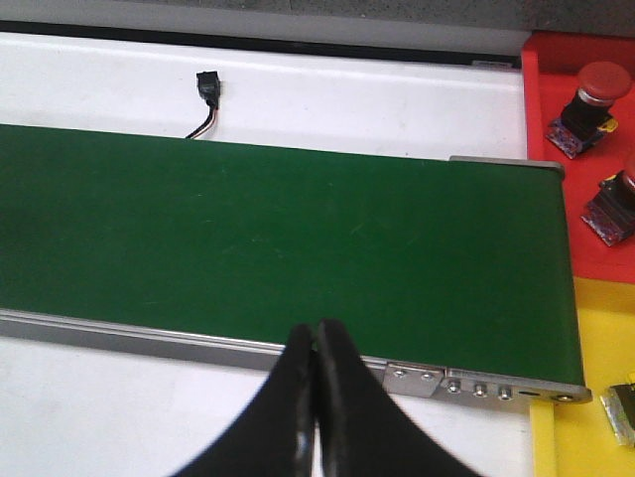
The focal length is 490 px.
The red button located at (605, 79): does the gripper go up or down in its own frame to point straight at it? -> Go up.
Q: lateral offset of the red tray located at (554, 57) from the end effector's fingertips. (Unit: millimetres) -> That's 216 millimetres to the right.
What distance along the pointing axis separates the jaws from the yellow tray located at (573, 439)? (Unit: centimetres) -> That'd be 15.3 centimetres.
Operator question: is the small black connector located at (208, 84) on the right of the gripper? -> No
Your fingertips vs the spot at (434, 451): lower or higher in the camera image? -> The fingertips are higher in the camera image.
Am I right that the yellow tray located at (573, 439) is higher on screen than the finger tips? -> No.
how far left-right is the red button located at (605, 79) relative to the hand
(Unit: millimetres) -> From here, 211 millimetres to the right.
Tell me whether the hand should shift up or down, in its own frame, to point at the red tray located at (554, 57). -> Move up.
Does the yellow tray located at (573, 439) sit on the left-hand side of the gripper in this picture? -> No
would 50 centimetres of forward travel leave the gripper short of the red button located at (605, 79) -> No
